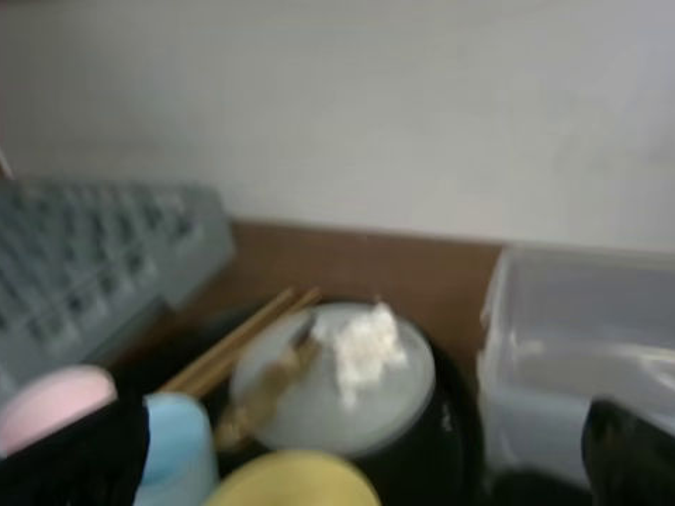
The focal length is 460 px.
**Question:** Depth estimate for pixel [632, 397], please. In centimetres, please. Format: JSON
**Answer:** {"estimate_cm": 38.7}

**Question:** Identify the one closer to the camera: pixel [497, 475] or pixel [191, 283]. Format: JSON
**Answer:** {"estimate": "pixel [497, 475]"}

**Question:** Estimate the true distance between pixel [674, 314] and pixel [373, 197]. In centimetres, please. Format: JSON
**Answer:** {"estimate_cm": 40.9}

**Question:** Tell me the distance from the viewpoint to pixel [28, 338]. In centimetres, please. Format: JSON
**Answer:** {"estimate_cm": 41.5}

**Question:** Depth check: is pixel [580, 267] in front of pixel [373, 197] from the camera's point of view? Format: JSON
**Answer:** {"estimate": true}

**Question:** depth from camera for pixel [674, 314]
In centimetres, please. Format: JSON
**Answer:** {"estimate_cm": 39.1}

